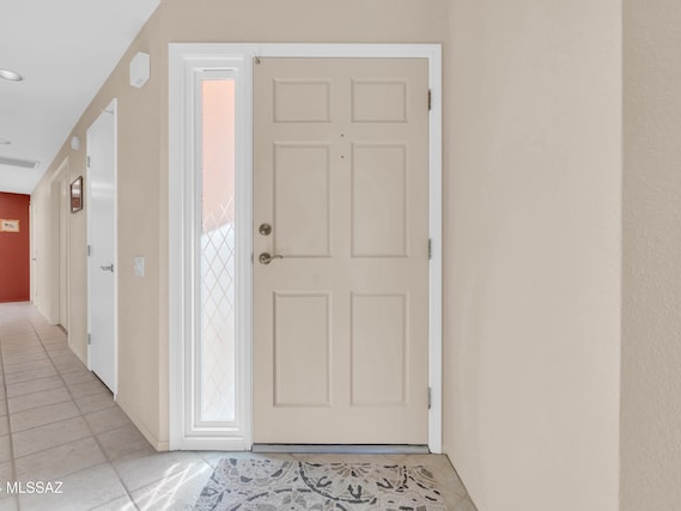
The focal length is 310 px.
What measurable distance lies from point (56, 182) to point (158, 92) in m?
3.81

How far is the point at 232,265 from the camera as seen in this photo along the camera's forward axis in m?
1.59

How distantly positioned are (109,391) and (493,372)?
2.54 meters

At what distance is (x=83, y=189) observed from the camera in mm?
2707

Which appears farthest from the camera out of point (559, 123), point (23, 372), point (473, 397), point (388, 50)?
point (23, 372)

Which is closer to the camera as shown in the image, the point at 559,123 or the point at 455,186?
the point at 559,123

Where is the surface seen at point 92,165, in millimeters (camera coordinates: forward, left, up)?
(2470, 1995, 723)

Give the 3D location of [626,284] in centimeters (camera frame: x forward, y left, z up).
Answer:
(61, -57, -6)

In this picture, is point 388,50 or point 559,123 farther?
point 388,50

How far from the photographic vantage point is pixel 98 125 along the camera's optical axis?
2.36 metres

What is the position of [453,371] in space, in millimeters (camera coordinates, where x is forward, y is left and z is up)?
(1448, -532, -549)

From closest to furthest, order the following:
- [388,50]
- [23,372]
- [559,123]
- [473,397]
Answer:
[559,123] → [473,397] → [388,50] → [23,372]

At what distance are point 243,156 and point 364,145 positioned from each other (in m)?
0.61

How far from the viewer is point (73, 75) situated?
2.26 m

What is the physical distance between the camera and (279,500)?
1243 mm

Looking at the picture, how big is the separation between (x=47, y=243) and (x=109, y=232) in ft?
12.0

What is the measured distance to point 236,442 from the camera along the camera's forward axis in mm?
1539

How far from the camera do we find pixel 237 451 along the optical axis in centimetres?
153

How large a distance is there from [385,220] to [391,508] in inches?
48.2

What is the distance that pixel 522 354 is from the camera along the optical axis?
3.16ft

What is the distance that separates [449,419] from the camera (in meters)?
1.48

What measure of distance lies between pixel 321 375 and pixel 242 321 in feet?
1.58

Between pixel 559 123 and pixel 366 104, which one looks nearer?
pixel 559 123
